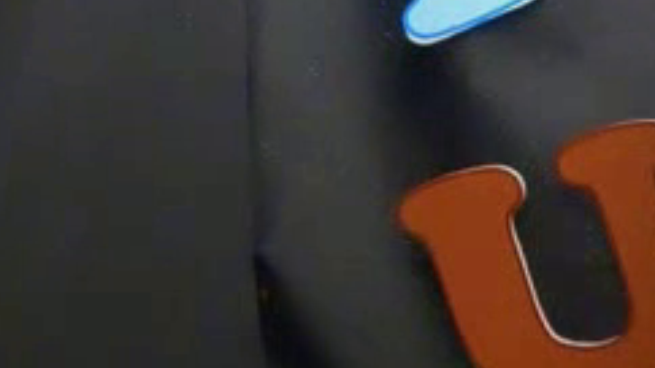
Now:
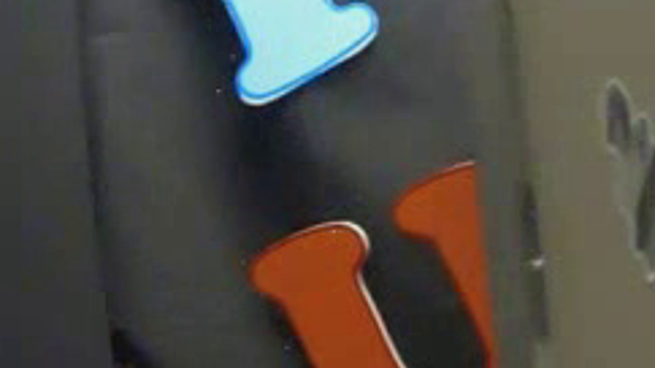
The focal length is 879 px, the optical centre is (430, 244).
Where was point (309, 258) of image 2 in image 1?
[461, 200]
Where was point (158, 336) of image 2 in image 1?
[296, 266]
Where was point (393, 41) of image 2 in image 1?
out of view
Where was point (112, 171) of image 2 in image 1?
[263, 100]
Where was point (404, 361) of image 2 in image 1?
[545, 310]
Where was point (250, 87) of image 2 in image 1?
[416, 27]
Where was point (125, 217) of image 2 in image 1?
[273, 147]
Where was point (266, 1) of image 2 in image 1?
out of view
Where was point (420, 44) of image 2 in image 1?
[590, 1]
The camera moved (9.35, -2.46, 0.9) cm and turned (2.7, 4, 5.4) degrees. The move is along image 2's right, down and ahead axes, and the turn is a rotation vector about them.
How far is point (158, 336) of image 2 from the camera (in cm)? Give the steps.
In image 1: (296, 266)
Lens distortion: too large to triangulate
Depth by eye ≈ 97.9 cm
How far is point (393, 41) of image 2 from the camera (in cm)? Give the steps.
In image 1: out of view, so can't triangulate
Depth by eye ≈ 94.7 cm
